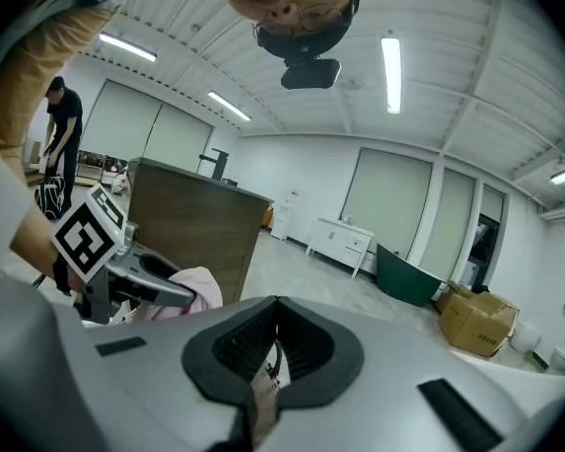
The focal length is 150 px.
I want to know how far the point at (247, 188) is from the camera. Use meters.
4.46

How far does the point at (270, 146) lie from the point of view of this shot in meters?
4.09

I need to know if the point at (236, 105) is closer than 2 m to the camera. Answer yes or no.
no

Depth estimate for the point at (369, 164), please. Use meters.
2.77

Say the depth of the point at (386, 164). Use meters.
2.59

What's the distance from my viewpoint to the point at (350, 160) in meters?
2.95

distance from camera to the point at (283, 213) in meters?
3.34

